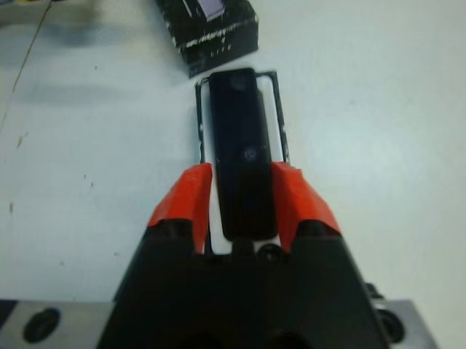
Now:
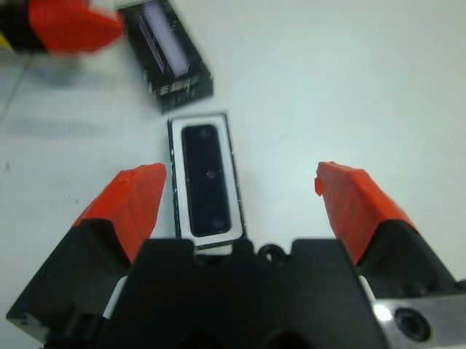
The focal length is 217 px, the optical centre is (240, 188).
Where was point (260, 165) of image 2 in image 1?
[315, 145]
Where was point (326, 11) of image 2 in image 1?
out of view
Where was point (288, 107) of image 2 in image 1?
[361, 62]
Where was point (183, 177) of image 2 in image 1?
[213, 159]
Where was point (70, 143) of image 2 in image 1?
[86, 114]
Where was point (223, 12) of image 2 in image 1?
out of view
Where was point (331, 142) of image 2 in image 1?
[422, 113]
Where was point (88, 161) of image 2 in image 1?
[105, 136]
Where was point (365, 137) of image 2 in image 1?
out of view
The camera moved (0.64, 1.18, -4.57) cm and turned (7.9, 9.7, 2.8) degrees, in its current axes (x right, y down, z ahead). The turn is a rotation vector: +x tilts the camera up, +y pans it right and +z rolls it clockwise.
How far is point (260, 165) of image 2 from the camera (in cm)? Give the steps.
Same point in image 1: (315, 145)
Lens distortion: small
Corrected for the turn = (315, 145) rotated by (-7.9, -9.7, -2.8) degrees = (273, 174)
Disparity in x = 273 - 260 = 13 px
Pixels from centre = 273 - 240 = 33 px
Depth = (focal length * move right - pixels from centre * move ahead) / disparity = (217 * 0.64 - 33 * (-4.57)) / 13 = (138.88 - (-150.81)) / 13 = 289.69 / 13 = 22.3 cm
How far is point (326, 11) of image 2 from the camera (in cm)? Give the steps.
Same point in image 1: out of view, so can't triangulate
Estimated depth ≈ 30.1 cm
